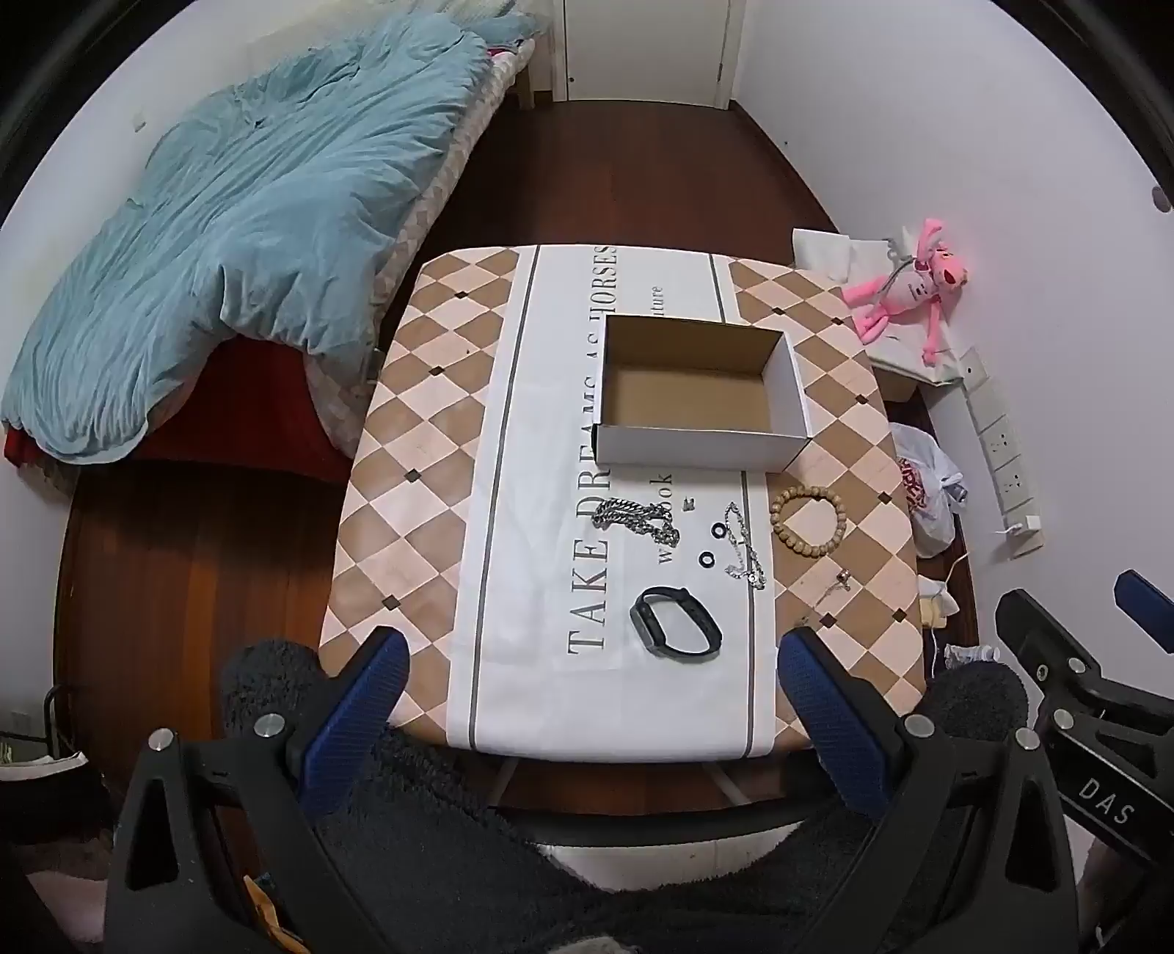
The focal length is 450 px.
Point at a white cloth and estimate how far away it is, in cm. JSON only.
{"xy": [552, 674], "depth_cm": 34.3}
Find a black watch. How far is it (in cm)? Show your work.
Pixel: (646, 621)
Endpoints: (645, 644), (704, 608)
Size in the image = sqrt((704 - 645)^2 + (644 - 608)^2) = 69 px
True size ≈ 5.6 cm
Distance from the camera = focal length * true size / size in the image = 450 * 5.6 / 69 = 36.5 cm
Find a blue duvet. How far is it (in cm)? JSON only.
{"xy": [263, 220], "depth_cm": 35.3}
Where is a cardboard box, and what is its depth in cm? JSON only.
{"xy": [711, 395], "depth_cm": 43.4}
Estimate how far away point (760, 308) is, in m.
0.49
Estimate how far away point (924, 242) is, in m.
0.67
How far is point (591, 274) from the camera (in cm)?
50.3
